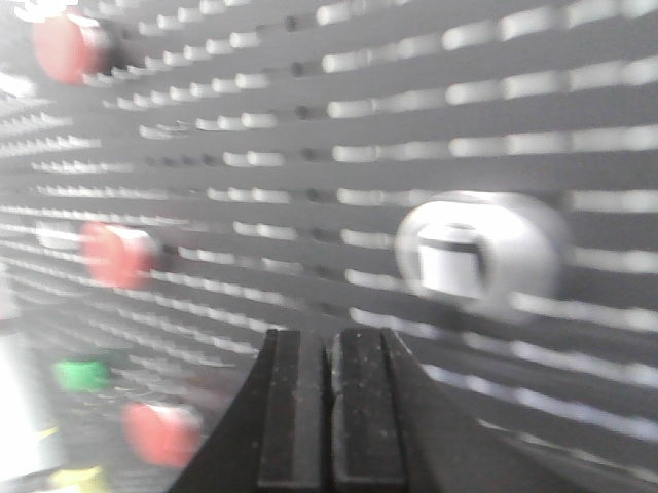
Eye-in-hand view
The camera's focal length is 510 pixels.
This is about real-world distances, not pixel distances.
Straight-line distance, point (576, 329) to point (627, 186): 1.9 in.
Seen from the camera, point (627, 186) lies at a depth of 5.7 in.
The distance from the camera to point (163, 287) is 12.7 in.
